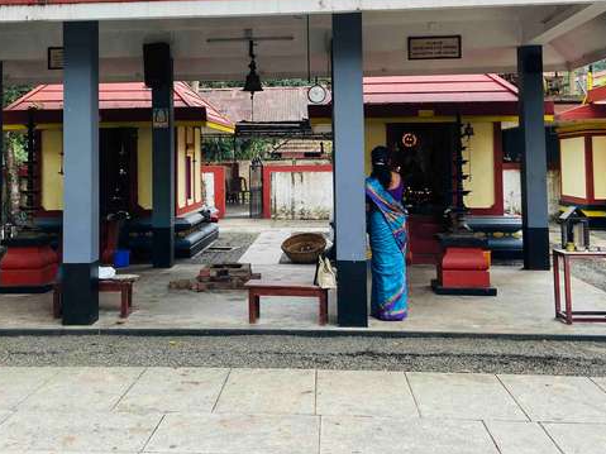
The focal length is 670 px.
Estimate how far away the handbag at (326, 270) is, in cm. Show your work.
Opposite edges: (325, 255), (324, 288)
Physical size ≈ 33.5 cm
Size in pixels = √((325 − 324)² + (288 − 255)²) = 33 px
Distance = focal length × physical size ÷ size in pixels = 670 × 33.5 ÷ 33 = 680.2 cm
